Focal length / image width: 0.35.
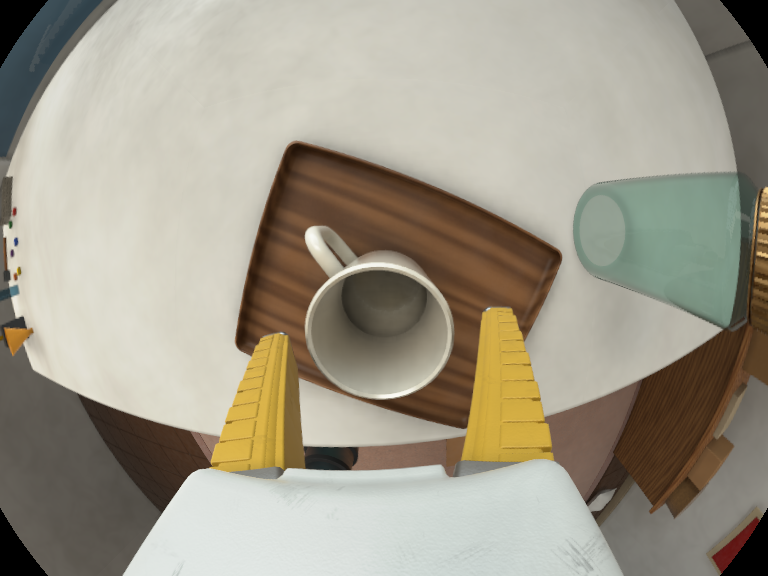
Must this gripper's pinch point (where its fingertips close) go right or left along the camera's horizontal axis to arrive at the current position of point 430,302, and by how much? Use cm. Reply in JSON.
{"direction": "right", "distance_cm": 3.8}

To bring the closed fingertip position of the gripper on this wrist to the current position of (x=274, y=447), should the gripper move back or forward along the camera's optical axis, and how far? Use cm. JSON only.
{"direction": "back", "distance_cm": 9.9}

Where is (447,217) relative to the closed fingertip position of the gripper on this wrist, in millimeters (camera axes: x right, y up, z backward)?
(56, 97, -64)

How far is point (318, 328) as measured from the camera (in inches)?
6.73

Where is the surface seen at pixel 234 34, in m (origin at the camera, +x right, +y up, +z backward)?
(-0.183, 0.310, -0.182)

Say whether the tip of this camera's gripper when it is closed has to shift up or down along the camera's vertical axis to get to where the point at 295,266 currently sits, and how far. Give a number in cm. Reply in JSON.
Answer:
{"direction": "up", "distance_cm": 5.4}

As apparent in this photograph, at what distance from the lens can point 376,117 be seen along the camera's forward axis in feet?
0.695

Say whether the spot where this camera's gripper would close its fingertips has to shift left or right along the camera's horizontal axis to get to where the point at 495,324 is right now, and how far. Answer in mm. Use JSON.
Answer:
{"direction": "right", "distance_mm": 56}

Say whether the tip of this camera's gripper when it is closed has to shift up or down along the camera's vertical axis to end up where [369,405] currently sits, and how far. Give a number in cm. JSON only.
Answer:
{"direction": "down", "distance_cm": 10.0}

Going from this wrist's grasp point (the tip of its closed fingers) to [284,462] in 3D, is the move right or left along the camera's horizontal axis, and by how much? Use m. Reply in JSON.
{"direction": "left", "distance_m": 0.029}

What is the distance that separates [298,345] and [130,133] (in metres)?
0.396

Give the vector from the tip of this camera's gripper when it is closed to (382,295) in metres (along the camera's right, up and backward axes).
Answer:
(-0.002, 0.027, -0.076)

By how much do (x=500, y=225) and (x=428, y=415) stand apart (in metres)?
0.213

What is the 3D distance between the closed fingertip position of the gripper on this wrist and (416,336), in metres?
0.065

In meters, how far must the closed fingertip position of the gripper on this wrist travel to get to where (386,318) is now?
0.081

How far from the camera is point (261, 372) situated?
109mm

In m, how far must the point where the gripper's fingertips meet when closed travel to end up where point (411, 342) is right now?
0.062

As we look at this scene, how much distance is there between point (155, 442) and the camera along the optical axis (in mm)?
1518

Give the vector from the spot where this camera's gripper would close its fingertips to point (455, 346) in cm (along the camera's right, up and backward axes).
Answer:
(7.1, -2.6, -9.3)

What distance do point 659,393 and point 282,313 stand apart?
214.4 centimetres
